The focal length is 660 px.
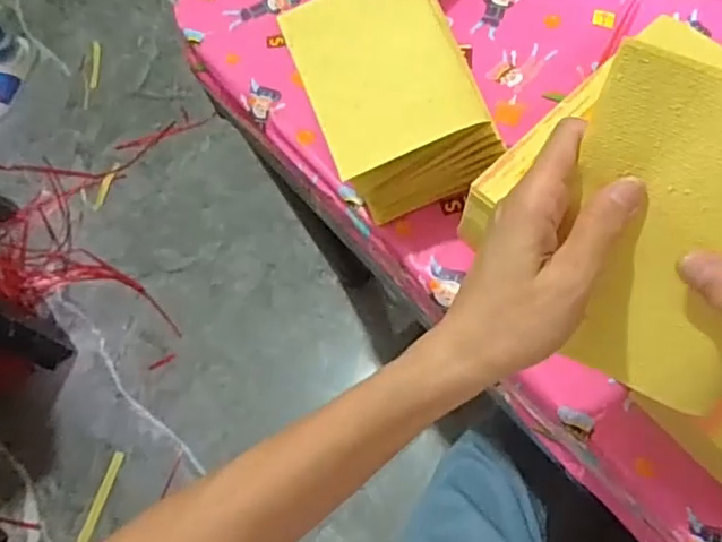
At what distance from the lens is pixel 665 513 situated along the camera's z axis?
434 millimetres

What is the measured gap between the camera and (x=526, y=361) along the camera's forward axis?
28.6 cm

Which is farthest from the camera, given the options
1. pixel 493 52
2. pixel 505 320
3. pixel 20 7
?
pixel 20 7

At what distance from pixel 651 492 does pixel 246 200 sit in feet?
3.777

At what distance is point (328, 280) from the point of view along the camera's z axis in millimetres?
1334

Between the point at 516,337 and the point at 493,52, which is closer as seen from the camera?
the point at 516,337

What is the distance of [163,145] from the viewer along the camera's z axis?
4.931 feet

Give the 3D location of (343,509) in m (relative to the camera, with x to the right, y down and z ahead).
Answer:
(-0.020, 0.394, 1.179)

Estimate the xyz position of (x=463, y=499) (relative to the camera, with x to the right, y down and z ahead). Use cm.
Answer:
(11.4, 24.1, 73.1)

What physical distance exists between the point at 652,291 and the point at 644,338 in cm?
2.6

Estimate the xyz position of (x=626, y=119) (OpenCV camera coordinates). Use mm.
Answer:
(117, -66, 274)

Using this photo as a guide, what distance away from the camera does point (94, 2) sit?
1.752m

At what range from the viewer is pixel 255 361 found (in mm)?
1345

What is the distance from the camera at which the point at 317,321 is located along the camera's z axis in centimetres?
134.5

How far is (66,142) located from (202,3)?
1001mm

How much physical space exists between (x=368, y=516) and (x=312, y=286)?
42.7cm

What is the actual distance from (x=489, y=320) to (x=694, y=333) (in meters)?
0.103

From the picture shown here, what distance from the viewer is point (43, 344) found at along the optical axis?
129.3 centimetres

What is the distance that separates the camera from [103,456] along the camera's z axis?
130.3cm

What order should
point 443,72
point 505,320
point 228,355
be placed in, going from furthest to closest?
1. point 228,355
2. point 443,72
3. point 505,320

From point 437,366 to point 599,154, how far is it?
11.8cm

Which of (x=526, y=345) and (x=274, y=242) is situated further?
(x=274, y=242)

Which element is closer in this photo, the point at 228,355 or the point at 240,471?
the point at 240,471
